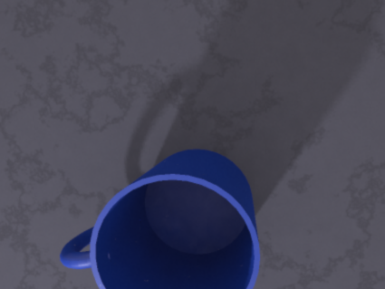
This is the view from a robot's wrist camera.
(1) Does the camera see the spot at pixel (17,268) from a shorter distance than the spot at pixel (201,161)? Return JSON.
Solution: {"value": false}
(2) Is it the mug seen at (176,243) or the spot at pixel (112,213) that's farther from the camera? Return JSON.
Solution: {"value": "mug seen at (176,243)"}
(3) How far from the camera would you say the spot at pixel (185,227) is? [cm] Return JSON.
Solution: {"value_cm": 29.3}
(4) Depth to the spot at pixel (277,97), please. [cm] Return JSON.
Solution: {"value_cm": 27.6}
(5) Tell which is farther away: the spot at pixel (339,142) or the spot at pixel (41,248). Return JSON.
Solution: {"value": "spot at pixel (41,248)"}
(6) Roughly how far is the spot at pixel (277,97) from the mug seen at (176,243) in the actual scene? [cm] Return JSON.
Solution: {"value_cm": 14.6}
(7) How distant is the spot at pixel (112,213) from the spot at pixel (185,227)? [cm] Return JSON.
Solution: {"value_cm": 10.0}
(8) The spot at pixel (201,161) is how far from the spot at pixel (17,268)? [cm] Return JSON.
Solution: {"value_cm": 20.4}
